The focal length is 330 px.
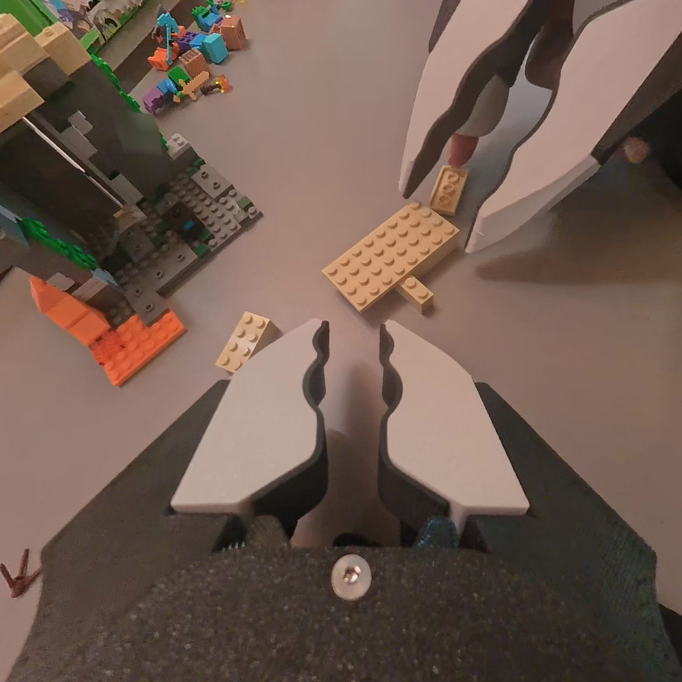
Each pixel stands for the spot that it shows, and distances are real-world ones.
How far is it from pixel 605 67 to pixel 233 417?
156 millimetres

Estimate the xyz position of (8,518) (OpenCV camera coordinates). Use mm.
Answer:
(-167, 90, 175)

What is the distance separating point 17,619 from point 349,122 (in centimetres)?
32.4

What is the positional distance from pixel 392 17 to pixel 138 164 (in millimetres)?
229

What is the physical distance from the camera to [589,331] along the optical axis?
0.141m

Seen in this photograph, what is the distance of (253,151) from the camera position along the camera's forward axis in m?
0.246

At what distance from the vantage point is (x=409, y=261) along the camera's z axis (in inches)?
6.37

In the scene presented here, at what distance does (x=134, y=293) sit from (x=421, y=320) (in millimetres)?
170

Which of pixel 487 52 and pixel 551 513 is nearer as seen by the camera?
pixel 551 513

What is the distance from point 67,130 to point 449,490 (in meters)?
0.265

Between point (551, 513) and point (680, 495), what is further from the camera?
point (680, 495)

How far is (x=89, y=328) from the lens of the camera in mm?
197

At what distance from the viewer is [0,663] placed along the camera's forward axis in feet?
0.484

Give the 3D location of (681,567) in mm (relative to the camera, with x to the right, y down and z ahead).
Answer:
(115, 76, 104)

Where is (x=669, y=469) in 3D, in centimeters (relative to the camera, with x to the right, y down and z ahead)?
(12.1, 4.7, 11.5)

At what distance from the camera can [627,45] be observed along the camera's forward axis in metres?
0.100

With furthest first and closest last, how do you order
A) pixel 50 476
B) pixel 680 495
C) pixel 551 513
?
pixel 50 476 → pixel 680 495 → pixel 551 513

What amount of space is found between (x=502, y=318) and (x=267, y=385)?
0.116m

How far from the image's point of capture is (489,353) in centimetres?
14.8

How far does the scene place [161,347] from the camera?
191 mm

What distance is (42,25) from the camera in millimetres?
338

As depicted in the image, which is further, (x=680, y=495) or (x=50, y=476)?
(x=50, y=476)

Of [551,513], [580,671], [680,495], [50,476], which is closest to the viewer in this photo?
[580,671]
